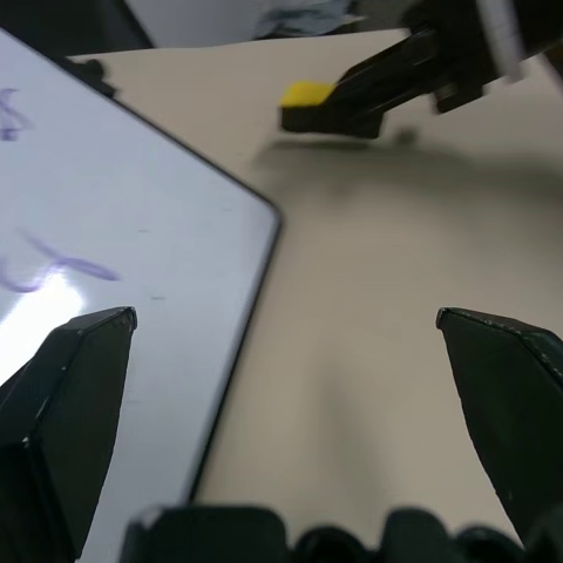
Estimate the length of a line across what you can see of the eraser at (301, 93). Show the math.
True size ≈ 3.1 cm
Edge pixels: (283, 95), (330, 92)
Apparent size = √((330 − 283)² + (95 − 92)²) = 47 px
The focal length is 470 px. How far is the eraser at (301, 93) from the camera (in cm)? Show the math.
Depth = focal length × true size / apparent size = 470 × 3.1 / 47 = 31.0 cm
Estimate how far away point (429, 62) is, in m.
0.240
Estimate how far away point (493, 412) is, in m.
0.082
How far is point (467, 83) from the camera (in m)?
0.242
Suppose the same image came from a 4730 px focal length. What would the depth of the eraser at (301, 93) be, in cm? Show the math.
Depth = focal length × true size / apparent size = 4730 × 3.1 / 47 = 312.0 cm
